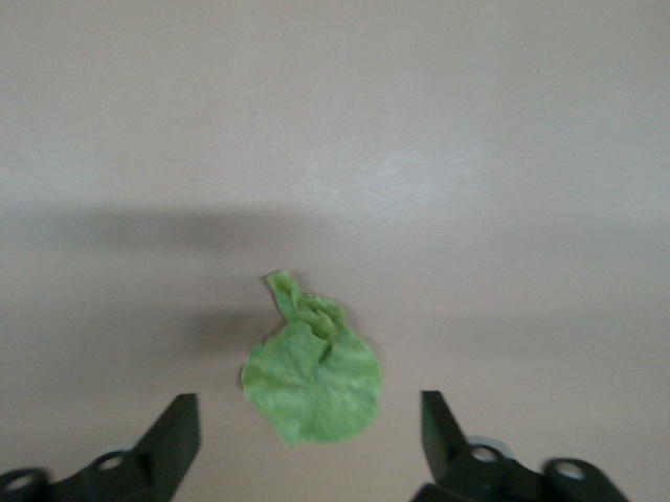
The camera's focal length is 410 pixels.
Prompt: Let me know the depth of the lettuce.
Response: Approx. 318 mm.

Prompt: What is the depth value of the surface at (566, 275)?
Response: Approx. 335 mm.

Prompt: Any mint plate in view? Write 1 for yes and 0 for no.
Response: 0

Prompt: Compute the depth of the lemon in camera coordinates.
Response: Lemon not visible.

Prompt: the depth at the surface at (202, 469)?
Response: Approx. 327 mm.

